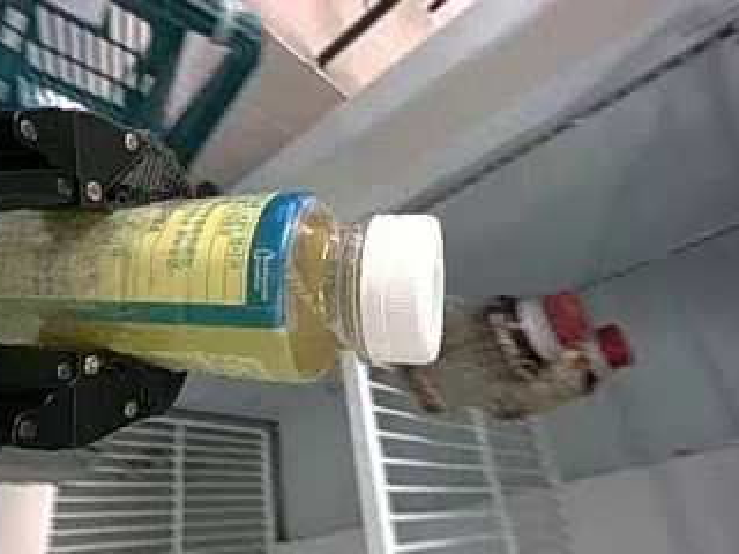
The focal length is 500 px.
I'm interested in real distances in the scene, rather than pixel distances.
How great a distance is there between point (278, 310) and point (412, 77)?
22.8 cm

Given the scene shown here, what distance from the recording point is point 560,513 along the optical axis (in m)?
0.538

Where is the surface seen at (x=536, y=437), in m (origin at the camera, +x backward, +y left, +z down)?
(-0.573, -0.188, 0.182)

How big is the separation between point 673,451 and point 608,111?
0.363 meters

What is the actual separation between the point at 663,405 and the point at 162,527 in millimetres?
612

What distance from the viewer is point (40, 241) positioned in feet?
0.474

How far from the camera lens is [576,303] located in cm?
33.0

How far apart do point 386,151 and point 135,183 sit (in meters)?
0.210

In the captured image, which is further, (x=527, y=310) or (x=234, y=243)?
(x=527, y=310)

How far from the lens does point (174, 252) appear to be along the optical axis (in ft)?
0.434

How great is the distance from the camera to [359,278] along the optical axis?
5.08 inches

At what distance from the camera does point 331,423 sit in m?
0.791

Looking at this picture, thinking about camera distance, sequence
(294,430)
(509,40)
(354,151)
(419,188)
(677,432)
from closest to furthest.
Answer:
(509,40) < (354,151) < (419,188) < (677,432) < (294,430)

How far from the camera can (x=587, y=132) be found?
0.352 metres

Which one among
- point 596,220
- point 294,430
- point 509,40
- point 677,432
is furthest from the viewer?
point 294,430

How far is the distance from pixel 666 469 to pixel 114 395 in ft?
1.746

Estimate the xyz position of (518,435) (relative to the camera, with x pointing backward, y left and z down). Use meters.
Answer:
(-0.585, -0.171, 0.183)

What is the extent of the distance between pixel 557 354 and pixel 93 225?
0.288 m

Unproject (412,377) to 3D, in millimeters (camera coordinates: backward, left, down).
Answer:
(-360, -30, 72)

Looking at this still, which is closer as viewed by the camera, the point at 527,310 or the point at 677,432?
the point at 527,310

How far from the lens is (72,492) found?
1.866 ft

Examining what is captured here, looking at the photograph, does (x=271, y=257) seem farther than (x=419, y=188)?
No

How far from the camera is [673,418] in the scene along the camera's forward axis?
518mm
